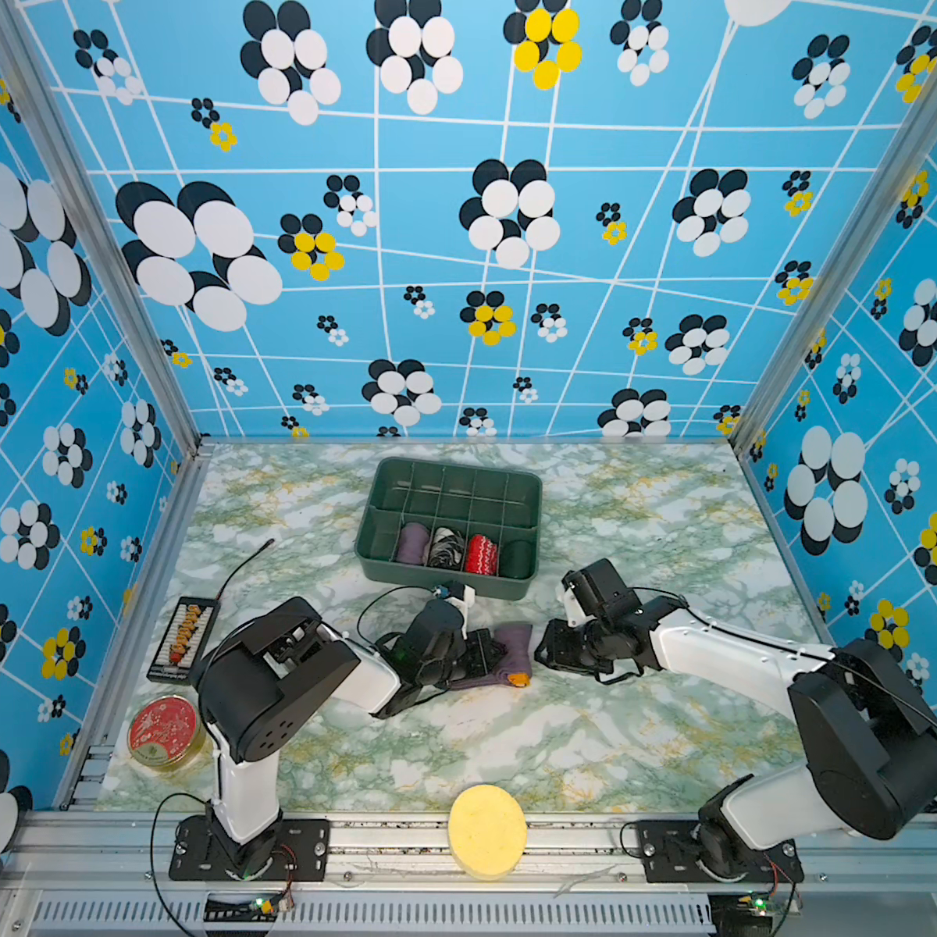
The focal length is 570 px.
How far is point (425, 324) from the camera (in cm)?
105.9
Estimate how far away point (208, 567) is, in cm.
103.6
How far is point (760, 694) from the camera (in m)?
0.532
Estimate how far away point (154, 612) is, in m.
0.991
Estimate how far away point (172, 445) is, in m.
1.202
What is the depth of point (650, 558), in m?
1.037
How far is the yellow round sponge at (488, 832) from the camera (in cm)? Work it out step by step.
Endpoints: (448, 832), (527, 832)
True size ≈ 10.1 cm
Size in the image = 527 - 448 = 79 px
Depth = focal length × true size / size in the image = 570 × 10.1 / 79 = 72.9 cm
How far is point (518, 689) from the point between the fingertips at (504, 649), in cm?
6.4
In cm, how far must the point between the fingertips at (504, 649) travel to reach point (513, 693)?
6.8
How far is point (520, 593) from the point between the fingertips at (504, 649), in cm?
11.0
